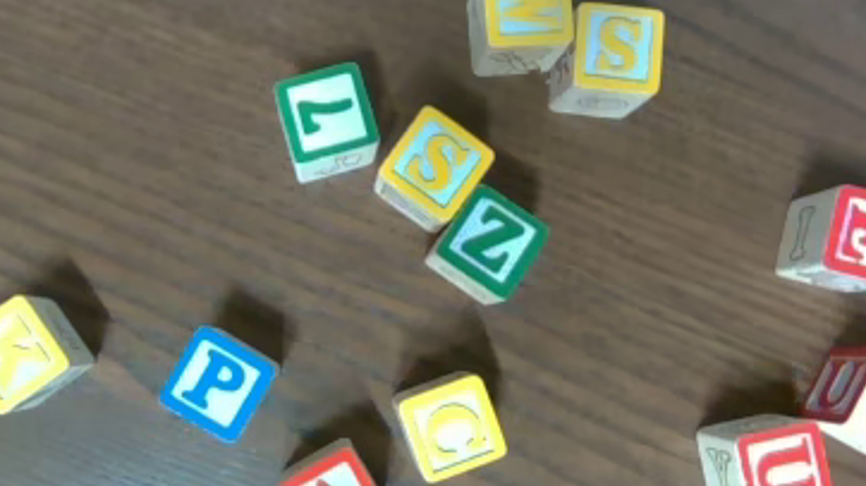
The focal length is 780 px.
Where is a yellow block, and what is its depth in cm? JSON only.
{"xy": [446, 415], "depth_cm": 26.4}
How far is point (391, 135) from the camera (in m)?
0.296
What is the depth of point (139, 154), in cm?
29.5
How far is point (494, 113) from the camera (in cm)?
29.7
